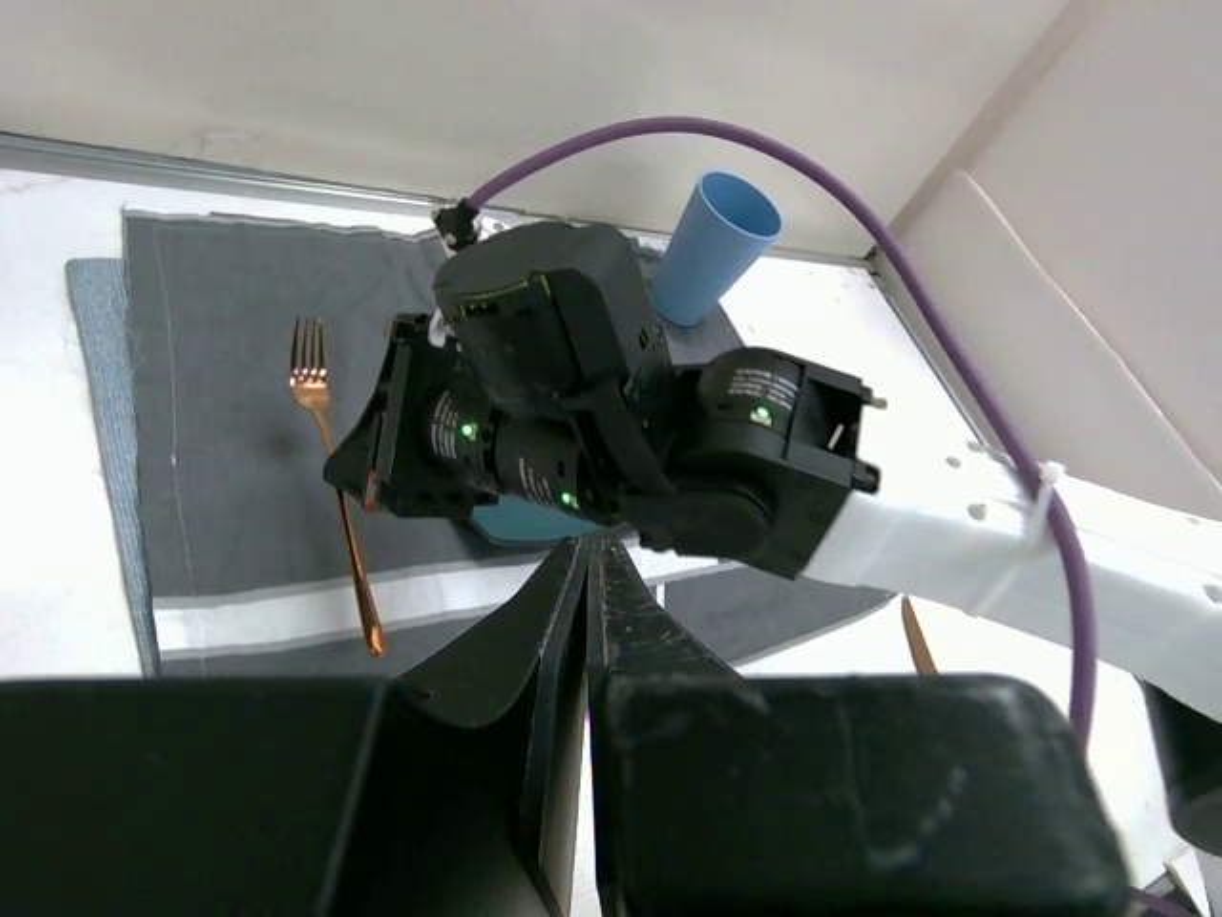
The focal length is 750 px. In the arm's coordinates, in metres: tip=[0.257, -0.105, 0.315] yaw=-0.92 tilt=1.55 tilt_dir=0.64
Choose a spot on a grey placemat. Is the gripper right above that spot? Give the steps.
Grey placemat: pixel (235, 514)
Going straight down, the gripper lands at: (359, 844)
Offset right in the image ≈ -0.105 m
Offset up in the image ≈ 0.166 m
Image right, in the arm's axes = (cos(yaw), sin(yaw)) = (cos(-0.92), sin(-0.92)) = (0.606, -0.796)
Image up, in the arm's axes = (-sin(yaw), cos(yaw)) = (0.796, 0.606)
Move = offset right * image right + offset up * image up = -0.105 * (0.606, -0.796) + 0.166 * (0.796, 0.606) = (0.069, 0.184) m
New position = tip + move = (0.257, -0.105) + (0.069, 0.184) = (0.326, 0.079) m
Length of the move = sqrt(0.069^2 + 0.184^2) = 0.197 m
Lined up (within 0.02 m)? 0.197 >= 0.02, so no
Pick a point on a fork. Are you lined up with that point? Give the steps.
Fork: pixel (308, 367)
Going straight down, the gripper lands at: (359, 844)
Offset right in the image ≈ -0.093 m
Offset up in the image ≈ 0.278 m
Image right, in the arm's axes = (cos(yaw), sin(yaw)) = (cos(-0.92), sin(-0.92)) = (0.606, -0.796)
Image up, in the arm's axes = (-sin(yaw), cos(yaw)) = (0.796, 0.606)
Move = offset right * image right + offset up * image up = -0.093 * (0.606, -0.796) + 0.278 * (0.796, 0.606) = (0.165, 0.242) m
New position = tip + move = (0.257, -0.105) + (0.165, 0.242) = (0.422, 0.137) m
Length of the move = sqrt(0.165^2 + 0.242^2) = 0.293 m
Lined up (within 0.02 m)? 0.293 >= 0.02, so no
